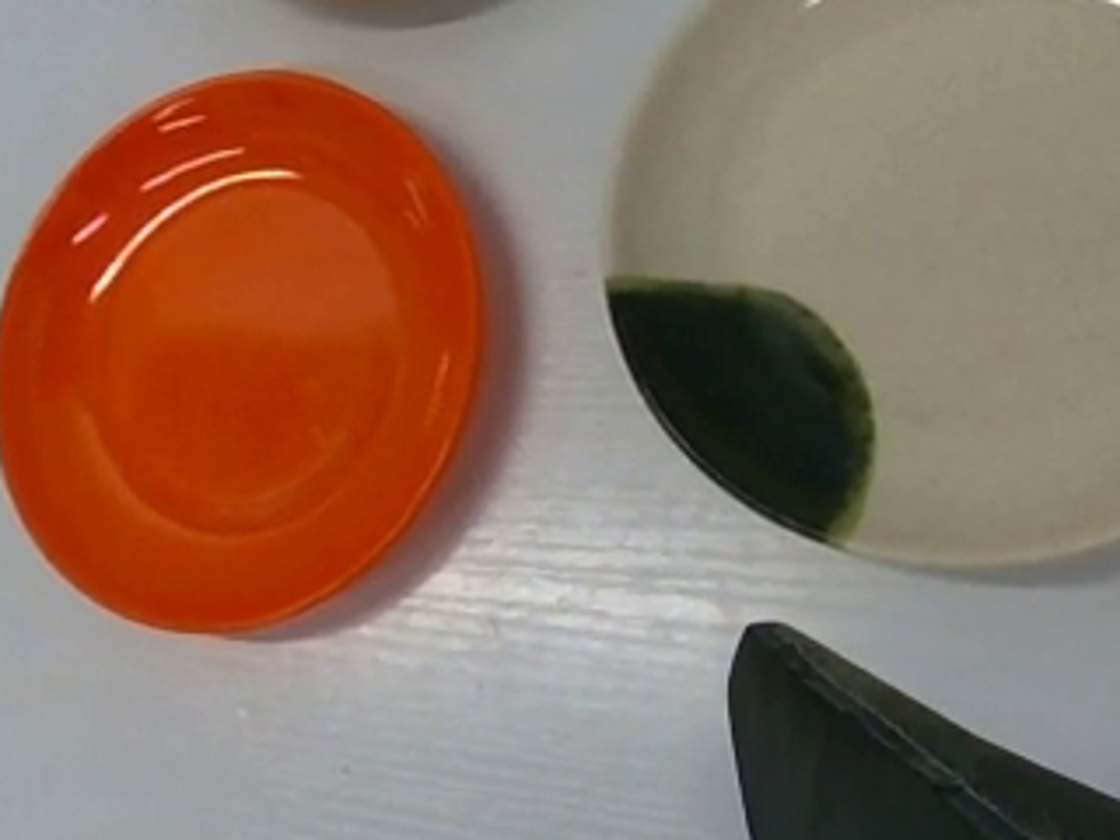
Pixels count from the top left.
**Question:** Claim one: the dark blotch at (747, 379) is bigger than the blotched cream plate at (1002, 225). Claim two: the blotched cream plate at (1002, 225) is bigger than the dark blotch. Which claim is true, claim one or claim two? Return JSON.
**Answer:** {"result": "claim two"}

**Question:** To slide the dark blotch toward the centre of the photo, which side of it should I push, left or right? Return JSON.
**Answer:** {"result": "right"}

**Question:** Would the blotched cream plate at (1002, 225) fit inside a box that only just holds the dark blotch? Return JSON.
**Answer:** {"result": "no"}

